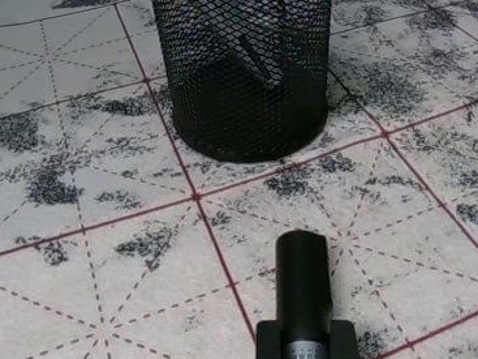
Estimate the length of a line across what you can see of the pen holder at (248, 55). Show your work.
Actual span ≈ 7.5 cm
Opposite edges: (158, 27), (328, 27)
Span in pixels = 328 - 158 = 170 px
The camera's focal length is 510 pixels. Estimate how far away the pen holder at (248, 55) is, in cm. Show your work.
Distance = focal length · actual span / span in pixels = 510 · 7.5 / 170 = 22.5 cm
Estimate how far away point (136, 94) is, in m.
0.295
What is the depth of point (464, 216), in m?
0.229
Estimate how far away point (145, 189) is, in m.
0.243
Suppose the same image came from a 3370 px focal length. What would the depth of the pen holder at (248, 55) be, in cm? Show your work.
Distance = focal length · actual span / span in pixels = 3370 · 7.5 / 170 = 148.7 cm
